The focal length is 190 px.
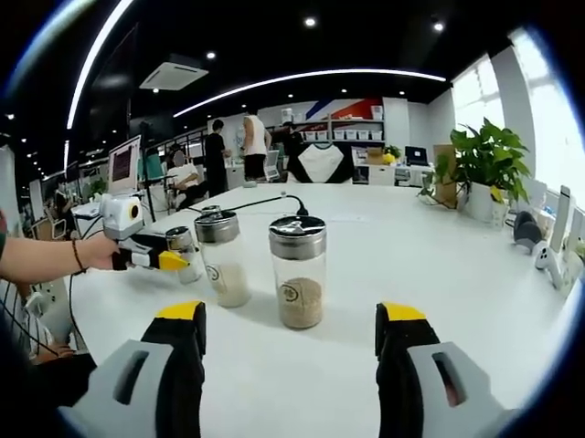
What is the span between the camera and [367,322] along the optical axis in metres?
0.191

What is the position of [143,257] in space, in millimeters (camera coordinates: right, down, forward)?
(-219, 57, 223)

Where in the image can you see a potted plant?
[489, 160]

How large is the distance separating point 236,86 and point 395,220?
4.312 metres

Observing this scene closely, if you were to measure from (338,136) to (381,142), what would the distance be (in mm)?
1091

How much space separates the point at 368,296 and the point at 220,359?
0.202 m

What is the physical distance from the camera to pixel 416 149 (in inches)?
97.33

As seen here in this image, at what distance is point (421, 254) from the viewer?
1.026 feet

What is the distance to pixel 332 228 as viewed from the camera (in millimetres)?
468

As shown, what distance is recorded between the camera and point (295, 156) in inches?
51.93

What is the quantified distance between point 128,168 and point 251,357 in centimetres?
85.1

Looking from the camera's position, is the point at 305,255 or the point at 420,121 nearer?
the point at 305,255

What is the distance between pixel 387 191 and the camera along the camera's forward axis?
0.871 metres

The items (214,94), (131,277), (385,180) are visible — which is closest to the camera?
(131,277)

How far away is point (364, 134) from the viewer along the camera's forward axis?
4153mm

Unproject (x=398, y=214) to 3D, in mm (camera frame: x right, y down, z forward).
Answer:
(334, -14, 533)

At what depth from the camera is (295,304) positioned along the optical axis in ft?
0.593

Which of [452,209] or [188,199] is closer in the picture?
[452,209]
